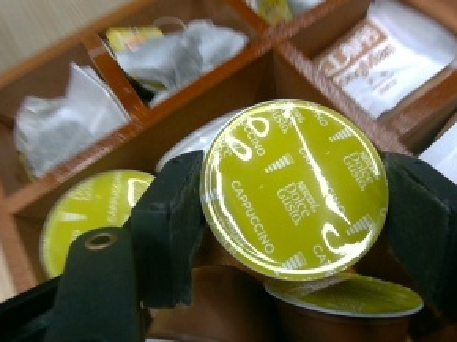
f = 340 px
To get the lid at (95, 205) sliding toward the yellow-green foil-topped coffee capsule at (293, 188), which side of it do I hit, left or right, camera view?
left
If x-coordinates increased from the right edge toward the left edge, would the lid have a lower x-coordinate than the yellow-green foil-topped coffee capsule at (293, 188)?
no
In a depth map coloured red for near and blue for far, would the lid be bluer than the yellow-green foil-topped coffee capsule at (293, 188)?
yes
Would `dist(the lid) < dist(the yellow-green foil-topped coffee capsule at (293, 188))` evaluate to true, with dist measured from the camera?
no
